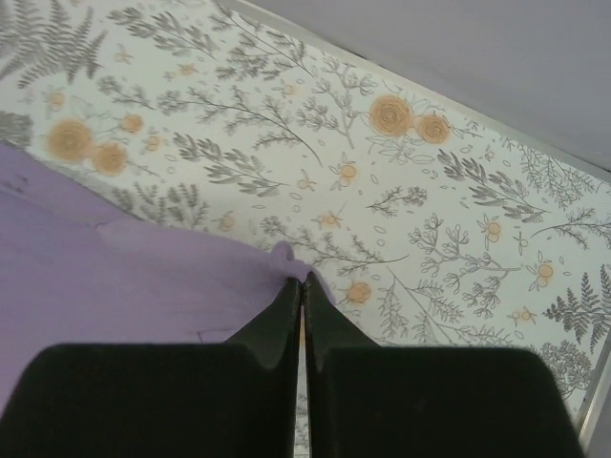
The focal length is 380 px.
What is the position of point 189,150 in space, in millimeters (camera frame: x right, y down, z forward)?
(-104, -74, 335)

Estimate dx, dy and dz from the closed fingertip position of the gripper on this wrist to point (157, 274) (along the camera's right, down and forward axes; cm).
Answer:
(-12.2, 1.5, 16.0)

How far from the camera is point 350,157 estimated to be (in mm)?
337

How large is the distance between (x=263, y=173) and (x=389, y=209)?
117 mm

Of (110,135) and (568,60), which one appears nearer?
(568,60)

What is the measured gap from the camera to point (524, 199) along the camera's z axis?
1.097 feet

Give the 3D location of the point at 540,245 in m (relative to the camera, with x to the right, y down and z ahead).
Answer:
(0.208, 0.011, 0.330)

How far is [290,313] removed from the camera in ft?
0.329

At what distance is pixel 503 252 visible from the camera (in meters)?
0.328

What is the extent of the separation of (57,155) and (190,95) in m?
0.130

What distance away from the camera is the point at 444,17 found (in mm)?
283

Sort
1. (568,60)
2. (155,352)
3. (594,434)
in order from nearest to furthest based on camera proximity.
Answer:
1. (155,352)
2. (568,60)
3. (594,434)

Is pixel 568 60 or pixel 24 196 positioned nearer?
pixel 568 60

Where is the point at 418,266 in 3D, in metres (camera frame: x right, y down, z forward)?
(0.098, 0.029, 0.326)

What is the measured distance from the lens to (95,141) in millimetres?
335

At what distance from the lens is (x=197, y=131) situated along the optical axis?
33.8 centimetres

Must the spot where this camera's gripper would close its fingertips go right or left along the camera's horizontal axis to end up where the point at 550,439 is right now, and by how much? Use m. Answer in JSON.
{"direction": "right", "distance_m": 0.020}

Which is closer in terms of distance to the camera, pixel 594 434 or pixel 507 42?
pixel 507 42

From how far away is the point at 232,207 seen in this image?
33.0cm

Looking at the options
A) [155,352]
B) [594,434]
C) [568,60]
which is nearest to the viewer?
[155,352]

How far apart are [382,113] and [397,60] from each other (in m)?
0.051

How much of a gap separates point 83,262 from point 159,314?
7.7 centimetres

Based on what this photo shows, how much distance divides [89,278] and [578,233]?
0.426m

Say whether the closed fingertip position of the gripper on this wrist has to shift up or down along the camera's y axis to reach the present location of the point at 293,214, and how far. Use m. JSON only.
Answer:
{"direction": "up", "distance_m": 0.036}

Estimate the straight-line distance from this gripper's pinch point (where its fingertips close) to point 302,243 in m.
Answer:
0.178

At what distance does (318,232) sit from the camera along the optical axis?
0.328 m

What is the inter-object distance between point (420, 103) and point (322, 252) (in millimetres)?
165
